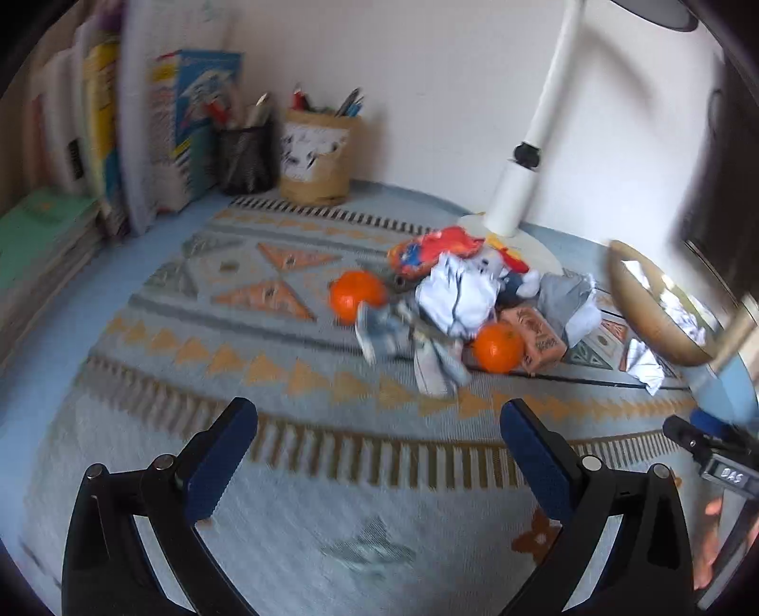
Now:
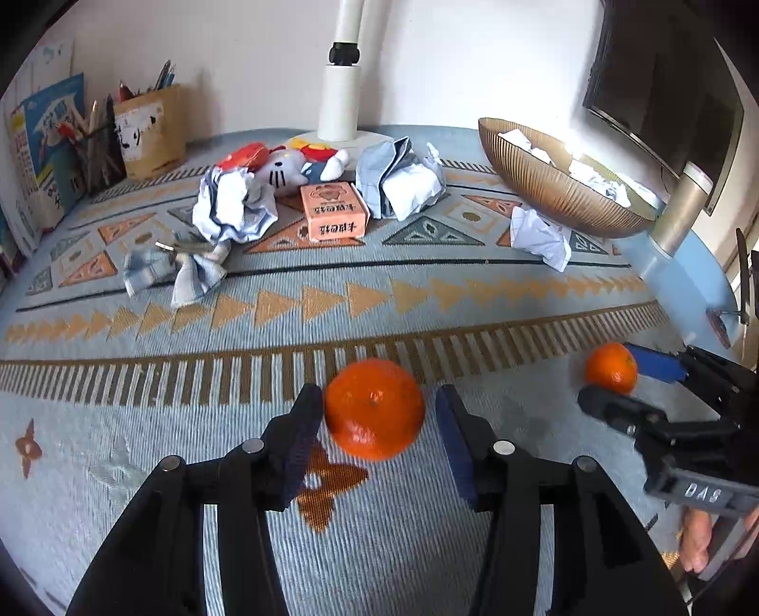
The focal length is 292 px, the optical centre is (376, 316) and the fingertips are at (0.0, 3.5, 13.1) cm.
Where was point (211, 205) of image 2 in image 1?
[456, 300]
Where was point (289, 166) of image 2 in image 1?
[493, 267]
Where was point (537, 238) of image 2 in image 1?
[649, 372]
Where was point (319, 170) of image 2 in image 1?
[517, 282]
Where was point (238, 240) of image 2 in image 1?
[465, 336]
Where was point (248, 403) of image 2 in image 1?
[501, 488]
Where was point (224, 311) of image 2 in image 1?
[467, 403]
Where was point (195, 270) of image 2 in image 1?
[437, 360]
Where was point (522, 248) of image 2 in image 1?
[634, 375]
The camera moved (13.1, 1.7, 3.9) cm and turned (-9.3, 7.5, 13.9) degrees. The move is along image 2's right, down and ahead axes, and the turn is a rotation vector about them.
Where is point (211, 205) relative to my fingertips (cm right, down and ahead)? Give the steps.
In image 1: (456, 300)
Lens distortion: too large to triangulate
Depth by eye ≈ 16.2 cm
Right of the camera ≈ -11.0 cm
Down from the camera ≈ -7.4 cm
From the fingertips = (right, down, depth) − fingertips = (-11.0, -7.4, 16.2) − (0.0, 3.5, 13.1) = (-11.0, -10.9, 3.1) cm
Between the fingers? no
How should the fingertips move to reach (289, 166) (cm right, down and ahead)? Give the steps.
In image 1: (493, 267)
Lens distortion: too large to triangulate
Depth by eye ≈ 21.4 cm
Right of the camera ≈ -7.3 cm
Down from the camera ≈ -12.6 cm
From the fingertips = (right, down, depth) − fingertips = (-7.3, -12.6, 21.4) − (0.0, 3.5, 13.1) = (-7.3, -16.1, 8.3) cm
Between the fingers? no
